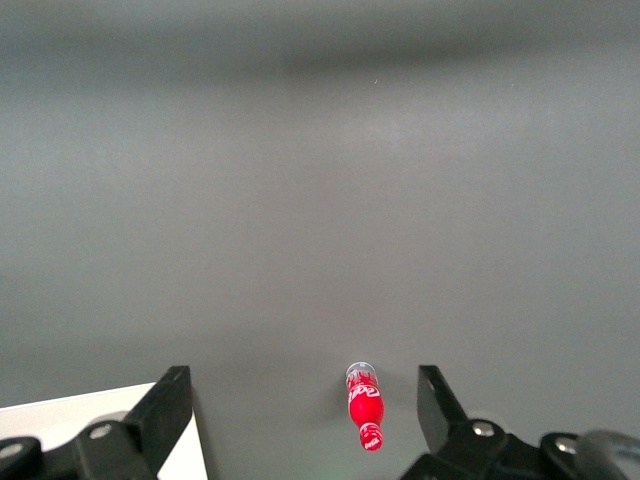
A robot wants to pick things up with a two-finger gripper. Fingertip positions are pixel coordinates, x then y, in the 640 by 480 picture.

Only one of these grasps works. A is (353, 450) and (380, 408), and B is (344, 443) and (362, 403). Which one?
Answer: A

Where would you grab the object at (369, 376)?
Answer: [[344, 440], [392, 418]]

